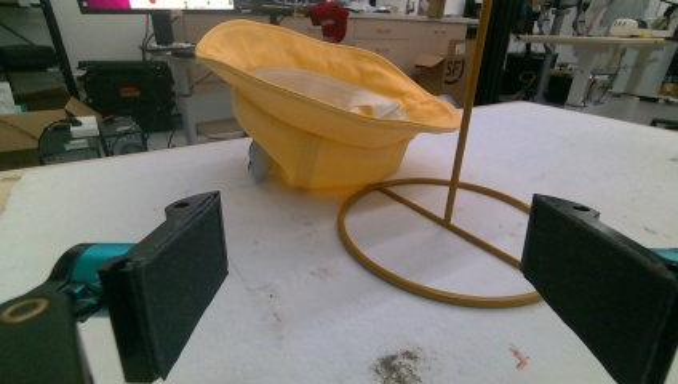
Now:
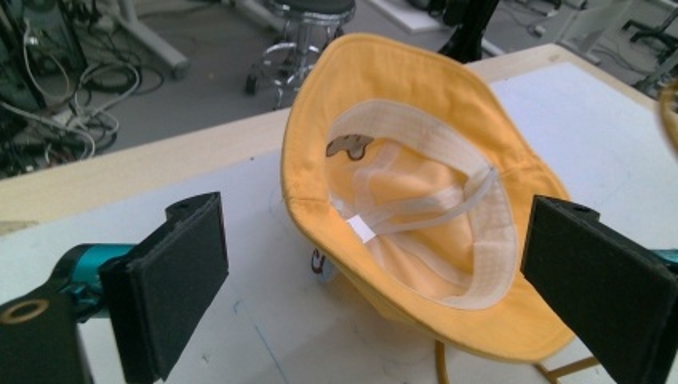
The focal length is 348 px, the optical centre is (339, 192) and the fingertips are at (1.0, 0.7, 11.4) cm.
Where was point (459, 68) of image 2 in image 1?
[363, 51]
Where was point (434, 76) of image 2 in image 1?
[345, 57]
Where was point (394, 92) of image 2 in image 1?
[314, 66]
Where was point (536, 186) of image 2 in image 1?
[430, 110]
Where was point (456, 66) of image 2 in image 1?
[362, 51]
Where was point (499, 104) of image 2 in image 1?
[398, 71]
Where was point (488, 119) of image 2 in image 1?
[390, 78]
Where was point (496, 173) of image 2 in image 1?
[396, 105]
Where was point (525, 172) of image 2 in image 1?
[422, 104]
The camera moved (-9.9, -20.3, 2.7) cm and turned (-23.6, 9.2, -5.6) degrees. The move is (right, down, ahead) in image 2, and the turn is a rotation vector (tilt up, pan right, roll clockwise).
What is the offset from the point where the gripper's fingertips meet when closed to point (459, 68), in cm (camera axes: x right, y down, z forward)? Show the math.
Match in image 1: (363, 51)
Lens distortion: small
Without the rotation = (363, 51) rotated by (23.6, -9.2, 5.6) degrees = (332, -162)
Shift in y = -162 - 68 = -230 px
Pixels from centre = -162 - 192 = -354 px
Depth = (focal length * move down - pixels from centre * move ahead) / shift = (348 * (-20.3) - (-354) * 2.7) / (-230) = (-7064.4 - (-955.8)) / (-230) = -6108.6 / (-230) = 26.6 cm
Right of the camera = (x - centre x) * depth / focal length = (459 - 339) * 26.6 / 348 = 9.2 cm
Down from the camera = (y - centre y) * depth / focal length = (68 - 192) * 26.6 / 348 = -9.5 cm
From the fingertips = (right, down, depth) - fingertips = (9.2, -9.5, 26.6) - (1.0, 0.7, 11.4) = (8.2, -10.2, 15.2) cm
Is that point where the fingertips would close? no
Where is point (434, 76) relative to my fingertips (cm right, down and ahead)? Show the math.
Match in image 1: (345, 57)
Lens distortion: small
Without the rotation = (345, 57) rotated by (23.6, -9.2, 5.6) degrees = (307, -157)
Shift in y = -157 - 76 = -233 px
Pixels from centre = -157 - 192 = -349 px
Depth = (focal length * move down - pixels from centre * move ahead) / shift = (348 * (-20.3) - (-349) * 2.7) / (-233) = (-7064.4 - (-942.3)) / (-233) = -6122.1 / (-233) = 26.3 cm
Right of the camera = (x - centre x) * depth / focal length = (434 - 339) * 26.3 / 348 = 7.2 cm
Down from the camera = (y - centre y) * depth / focal length = (76 - 192) * 26.3 / 348 = -8.8 cm
From the fingertips = (right, down, depth) - fingertips = (7.2, -8.8, 26.3) - (1.0, 0.7, 11.4) = (6.2, -9.5, 14.9) cm
Is that point where the fingertips would close? no
